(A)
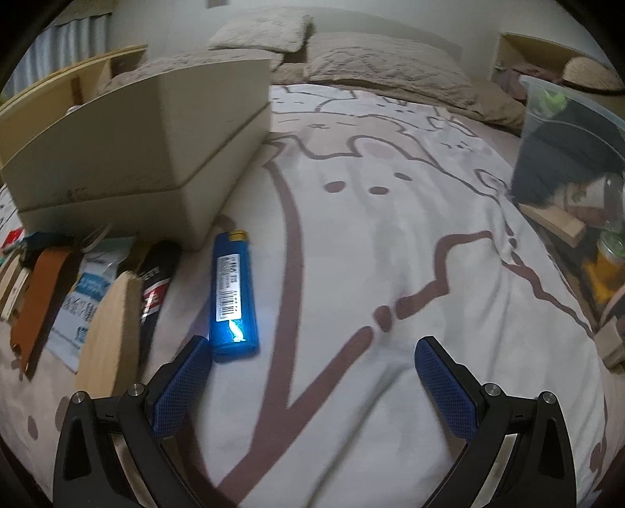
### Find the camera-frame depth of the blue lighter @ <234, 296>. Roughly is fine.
About 118 millimeters from the camera.

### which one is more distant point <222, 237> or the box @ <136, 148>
Point <222, 237> is the more distant one.

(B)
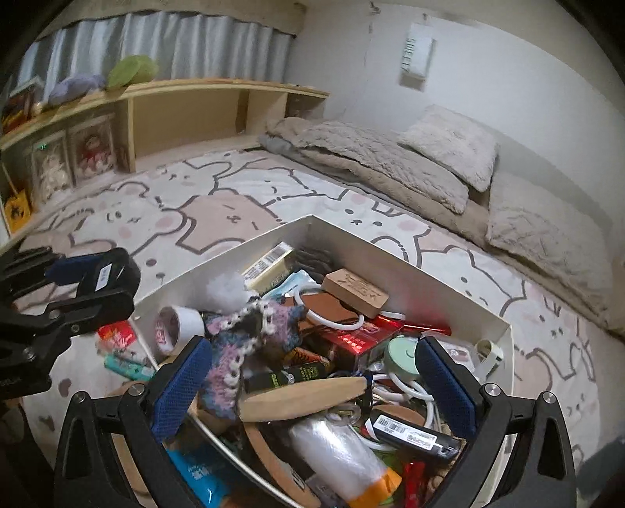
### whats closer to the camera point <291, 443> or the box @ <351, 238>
It looks like point <291, 443> is nearer.

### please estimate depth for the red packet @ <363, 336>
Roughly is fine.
It's 229 millimeters away.

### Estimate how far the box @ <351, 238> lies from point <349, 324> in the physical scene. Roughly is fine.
I get 118 millimeters.

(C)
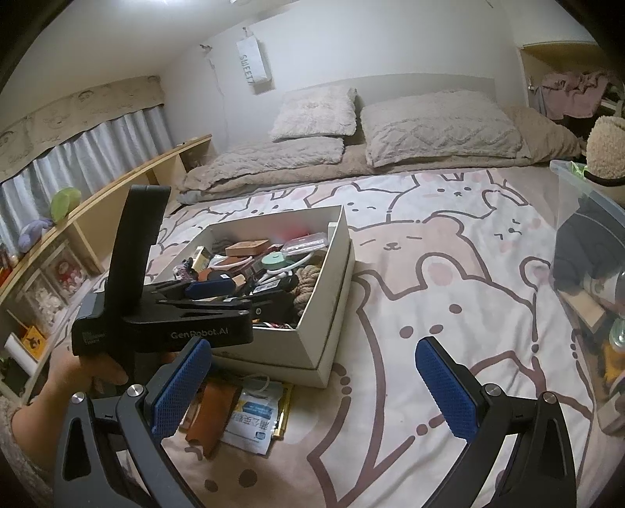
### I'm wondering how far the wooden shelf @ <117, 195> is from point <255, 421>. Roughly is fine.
approx 1302 millimeters

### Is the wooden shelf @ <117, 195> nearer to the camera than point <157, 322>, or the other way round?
The nearer one is point <157, 322>.

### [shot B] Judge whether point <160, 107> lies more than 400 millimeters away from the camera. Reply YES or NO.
YES.

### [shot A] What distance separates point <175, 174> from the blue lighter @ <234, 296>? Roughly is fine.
Around 76 millimeters.

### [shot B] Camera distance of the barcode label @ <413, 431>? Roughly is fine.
138 millimeters or so.

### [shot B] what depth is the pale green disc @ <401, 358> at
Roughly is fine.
Roughly 207 millimeters.

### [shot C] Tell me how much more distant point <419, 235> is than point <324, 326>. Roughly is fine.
About 193 millimeters.

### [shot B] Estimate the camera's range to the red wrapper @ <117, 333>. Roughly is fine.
Roughly 231 millimeters.

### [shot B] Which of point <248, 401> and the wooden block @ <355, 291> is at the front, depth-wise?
Should be point <248, 401>.

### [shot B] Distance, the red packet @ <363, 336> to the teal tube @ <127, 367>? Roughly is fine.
About 273 millimeters.

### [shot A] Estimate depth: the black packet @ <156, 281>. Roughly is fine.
Roughly 119 millimeters.

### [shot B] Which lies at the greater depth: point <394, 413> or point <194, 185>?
Point <194, 185> is the farther one.

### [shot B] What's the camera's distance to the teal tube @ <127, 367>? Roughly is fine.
202 millimeters from the camera.

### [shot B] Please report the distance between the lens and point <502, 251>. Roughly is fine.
599 millimeters.

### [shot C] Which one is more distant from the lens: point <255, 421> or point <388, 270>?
Point <388, 270> is further.

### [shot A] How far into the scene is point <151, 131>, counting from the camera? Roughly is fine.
It's about 88 millimeters away.

